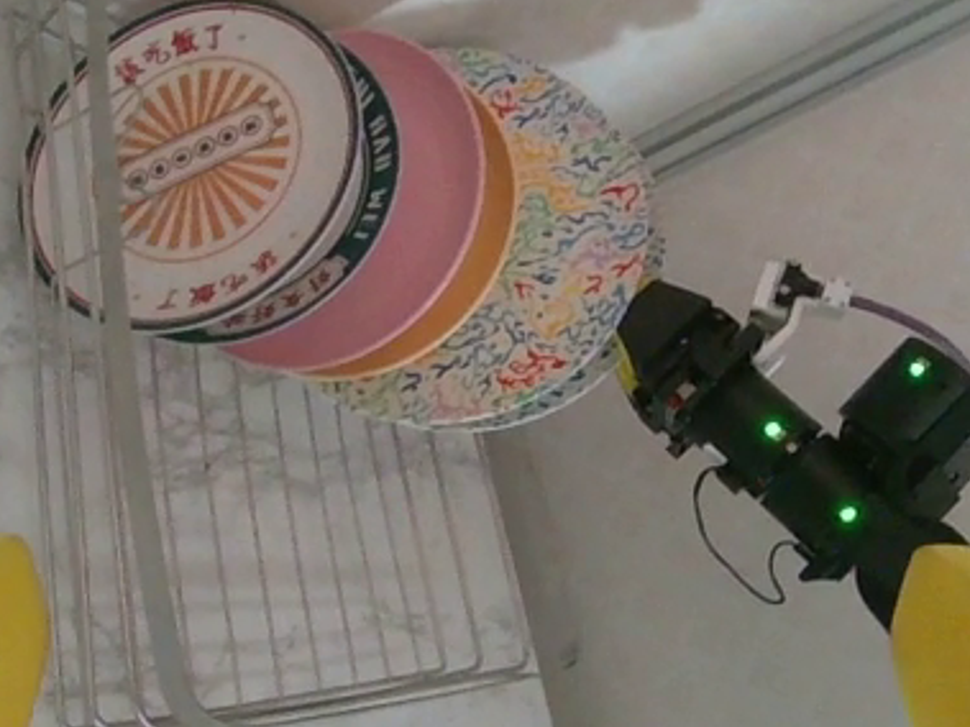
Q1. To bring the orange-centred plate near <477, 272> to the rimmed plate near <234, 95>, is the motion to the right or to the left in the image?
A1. Left.

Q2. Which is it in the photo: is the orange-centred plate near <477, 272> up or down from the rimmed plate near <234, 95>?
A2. Down.

